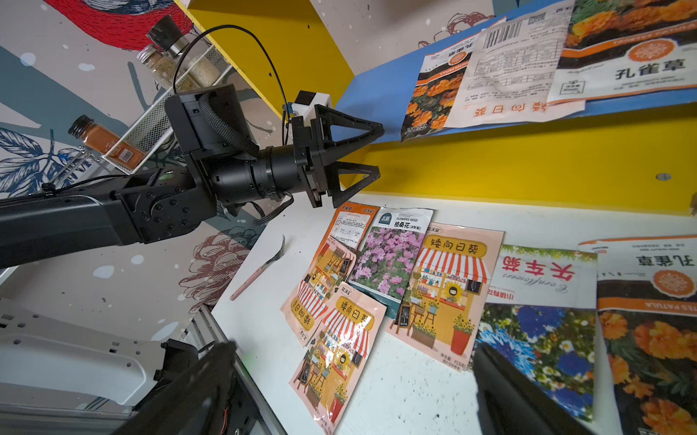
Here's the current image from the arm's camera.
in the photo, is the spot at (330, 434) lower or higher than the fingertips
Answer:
The spot at (330, 434) is lower in the photo.
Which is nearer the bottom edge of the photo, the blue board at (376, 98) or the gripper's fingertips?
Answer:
The gripper's fingertips are closer to the bottom edge than the blue board at (376, 98).
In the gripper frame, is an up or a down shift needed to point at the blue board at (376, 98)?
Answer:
The gripper should go up.
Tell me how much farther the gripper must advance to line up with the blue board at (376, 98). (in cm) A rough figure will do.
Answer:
That'd be 40 cm.
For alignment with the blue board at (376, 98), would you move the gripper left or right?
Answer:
My answer: right.
